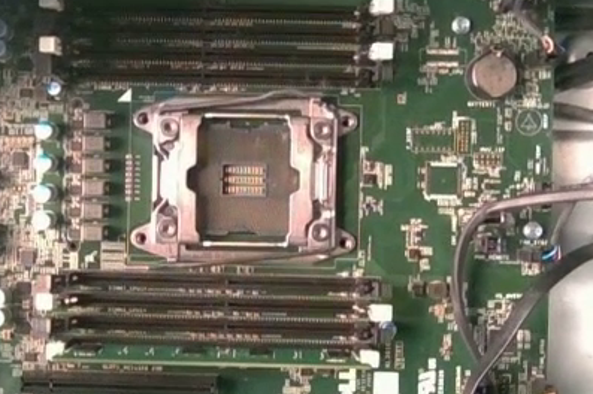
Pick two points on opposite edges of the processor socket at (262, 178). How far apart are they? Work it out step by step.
Actual size ≈ 8.4 cm
Edges: (153, 178), (335, 178)
Apparent size = 335 - 153 = 182 px
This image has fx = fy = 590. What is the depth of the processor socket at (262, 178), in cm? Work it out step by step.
Depth = focal length · actual size / apparent size = 590 · 8.4 / 182 = 27.2 cm
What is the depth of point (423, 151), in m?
0.274
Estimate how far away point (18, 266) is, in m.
0.278
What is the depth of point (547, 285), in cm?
25.2
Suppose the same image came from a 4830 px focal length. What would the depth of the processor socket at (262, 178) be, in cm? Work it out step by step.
Depth = focal length · actual size / apparent size = 4830 · 8.4 / 182 = 222.9 cm
